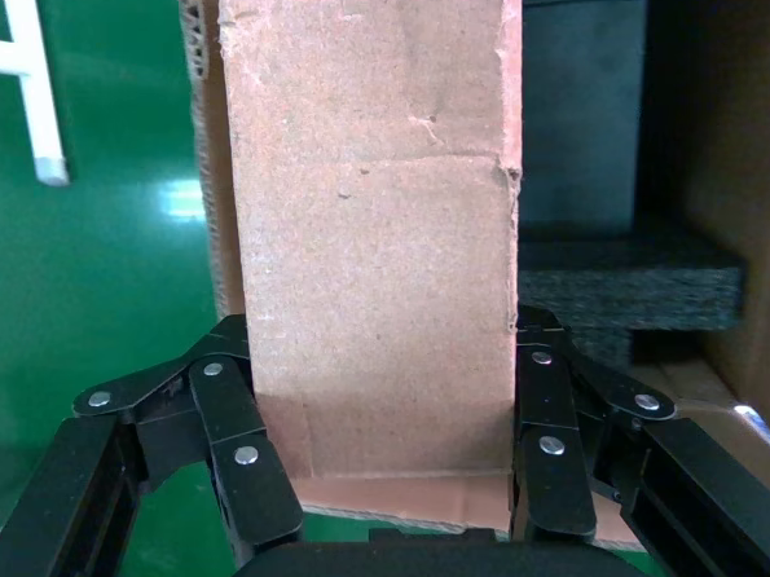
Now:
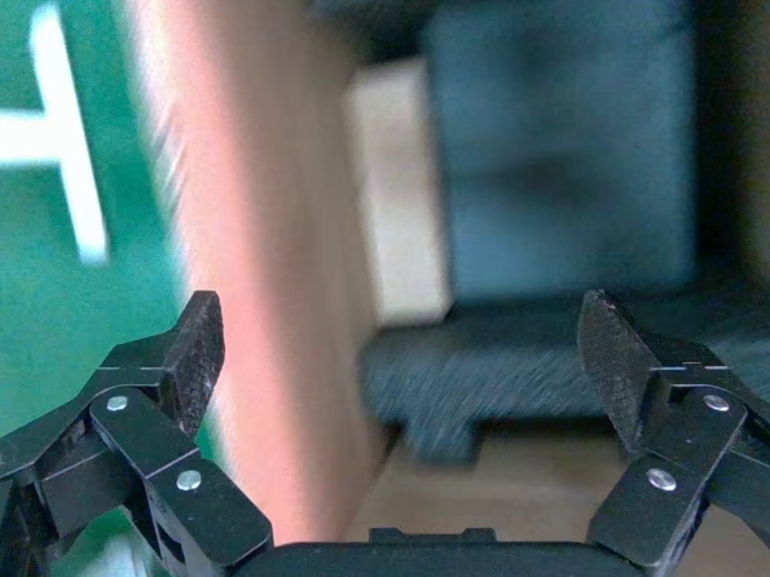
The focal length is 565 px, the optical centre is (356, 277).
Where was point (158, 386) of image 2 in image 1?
on the gripper
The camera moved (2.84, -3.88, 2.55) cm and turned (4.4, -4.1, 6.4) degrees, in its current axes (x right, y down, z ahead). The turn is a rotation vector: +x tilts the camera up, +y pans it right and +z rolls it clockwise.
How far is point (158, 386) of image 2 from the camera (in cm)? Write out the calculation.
Same point in image 1: it moves with the camera, so can't triangulate
Depth ≈ 11.4 cm
